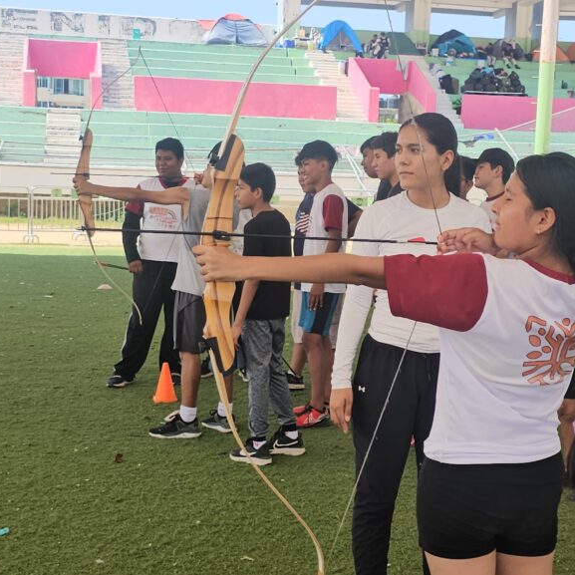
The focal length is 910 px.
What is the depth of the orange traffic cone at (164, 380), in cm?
558.6
